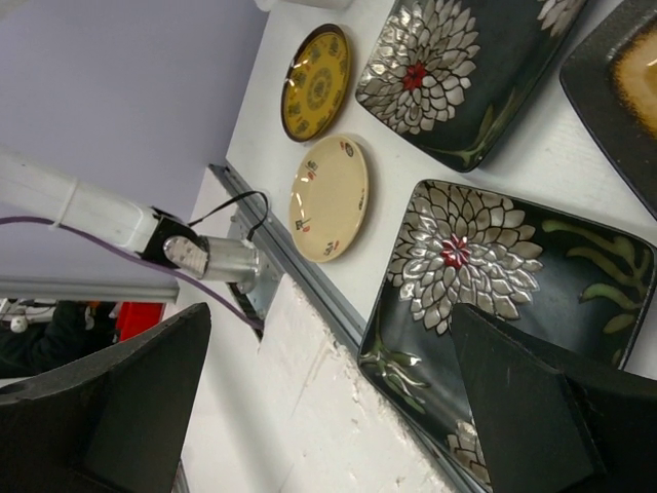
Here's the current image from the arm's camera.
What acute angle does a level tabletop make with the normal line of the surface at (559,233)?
62 deg
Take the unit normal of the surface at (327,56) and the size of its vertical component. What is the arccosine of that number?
5 deg
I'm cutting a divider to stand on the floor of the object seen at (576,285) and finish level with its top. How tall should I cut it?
1.8 cm
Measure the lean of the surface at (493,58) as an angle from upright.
87 deg
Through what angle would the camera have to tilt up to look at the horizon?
37 deg
